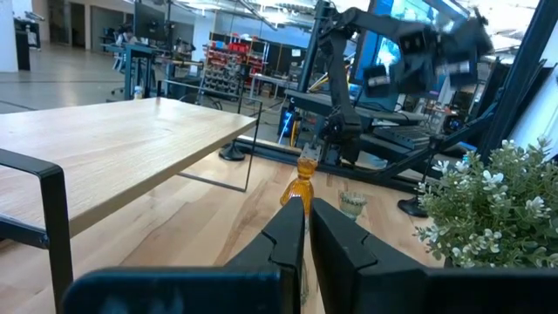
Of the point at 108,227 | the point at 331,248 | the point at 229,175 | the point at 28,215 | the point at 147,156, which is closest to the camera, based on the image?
the point at 331,248

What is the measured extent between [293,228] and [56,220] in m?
0.143

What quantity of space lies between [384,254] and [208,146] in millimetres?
296

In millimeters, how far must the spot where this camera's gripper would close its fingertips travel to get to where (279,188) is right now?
489

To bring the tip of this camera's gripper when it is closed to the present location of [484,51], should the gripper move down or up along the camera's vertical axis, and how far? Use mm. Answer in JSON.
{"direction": "up", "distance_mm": 187}

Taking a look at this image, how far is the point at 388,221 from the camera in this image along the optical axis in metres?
0.593

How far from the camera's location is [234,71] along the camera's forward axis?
3.262 metres

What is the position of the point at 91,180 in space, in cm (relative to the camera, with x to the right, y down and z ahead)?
(-13.8, 1.6, 20.2)

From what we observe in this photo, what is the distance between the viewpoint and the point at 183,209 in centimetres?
44.8

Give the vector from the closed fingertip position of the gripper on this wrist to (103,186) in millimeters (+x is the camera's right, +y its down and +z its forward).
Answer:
(-137, 0, 90)

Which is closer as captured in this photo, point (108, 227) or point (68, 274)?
point (68, 274)

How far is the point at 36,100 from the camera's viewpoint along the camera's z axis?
2517 millimetres

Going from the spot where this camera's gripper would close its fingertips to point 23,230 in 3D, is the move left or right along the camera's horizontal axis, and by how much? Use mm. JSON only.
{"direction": "left", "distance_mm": 148}

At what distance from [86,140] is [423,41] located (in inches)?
19.96

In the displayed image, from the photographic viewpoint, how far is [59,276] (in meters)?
0.153

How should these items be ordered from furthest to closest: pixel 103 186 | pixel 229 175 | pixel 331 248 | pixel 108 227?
pixel 229 175 > pixel 108 227 > pixel 103 186 > pixel 331 248

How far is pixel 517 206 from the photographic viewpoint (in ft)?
0.798

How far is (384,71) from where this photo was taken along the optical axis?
563mm

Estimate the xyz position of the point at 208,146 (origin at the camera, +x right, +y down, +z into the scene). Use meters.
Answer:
(-0.086, -0.016, 0.335)

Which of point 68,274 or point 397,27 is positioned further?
point 397,27

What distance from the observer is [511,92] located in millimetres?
709

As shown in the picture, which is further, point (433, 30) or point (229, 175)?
point (229, 175)

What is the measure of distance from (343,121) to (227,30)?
3.088 metres

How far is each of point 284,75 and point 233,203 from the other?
3.014 meters

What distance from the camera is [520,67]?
68.5 cm

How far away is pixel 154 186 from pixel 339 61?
0.605m

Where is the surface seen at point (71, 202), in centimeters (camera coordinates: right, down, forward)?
(-13.1, 2.7, 17.3)
